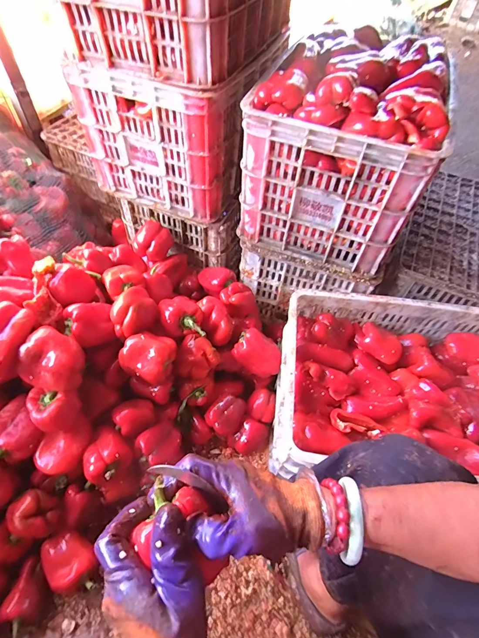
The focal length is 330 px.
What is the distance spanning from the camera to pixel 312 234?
733mm

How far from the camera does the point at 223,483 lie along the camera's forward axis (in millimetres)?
307

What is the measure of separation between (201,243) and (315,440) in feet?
1.909

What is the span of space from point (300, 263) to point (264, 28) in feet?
1.607

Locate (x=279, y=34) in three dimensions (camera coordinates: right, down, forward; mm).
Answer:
(96, -679, 796)

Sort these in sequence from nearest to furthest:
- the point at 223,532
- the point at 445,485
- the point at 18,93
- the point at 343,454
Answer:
the point at 223,532 → the point at 445,485 → the point at 343,454 → the point at 18,93

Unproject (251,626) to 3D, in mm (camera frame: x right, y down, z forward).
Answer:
(22, 570, 619)

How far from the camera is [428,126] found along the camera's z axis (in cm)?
53.9

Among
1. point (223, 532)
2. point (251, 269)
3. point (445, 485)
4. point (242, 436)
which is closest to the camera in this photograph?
point (223, 532)

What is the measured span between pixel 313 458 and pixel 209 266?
600 mm

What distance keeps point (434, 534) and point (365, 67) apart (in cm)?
73.3

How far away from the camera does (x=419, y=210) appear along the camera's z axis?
3.050ft

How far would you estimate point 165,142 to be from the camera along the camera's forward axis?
69.9 centimetres

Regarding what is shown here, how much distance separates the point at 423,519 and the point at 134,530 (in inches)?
10.05

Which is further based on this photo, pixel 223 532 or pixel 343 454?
pixel 343 454

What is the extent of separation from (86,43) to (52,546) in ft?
3.027

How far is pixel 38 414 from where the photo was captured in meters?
0.573

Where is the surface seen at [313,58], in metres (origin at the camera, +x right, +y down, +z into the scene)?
(0.139, -0.489, 0.626)

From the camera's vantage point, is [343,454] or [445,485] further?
[343,454]

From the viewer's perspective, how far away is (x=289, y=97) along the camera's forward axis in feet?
1.870

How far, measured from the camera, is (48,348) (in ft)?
1.880

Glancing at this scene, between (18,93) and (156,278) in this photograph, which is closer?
(156,278)

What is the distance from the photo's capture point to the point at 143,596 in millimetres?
248
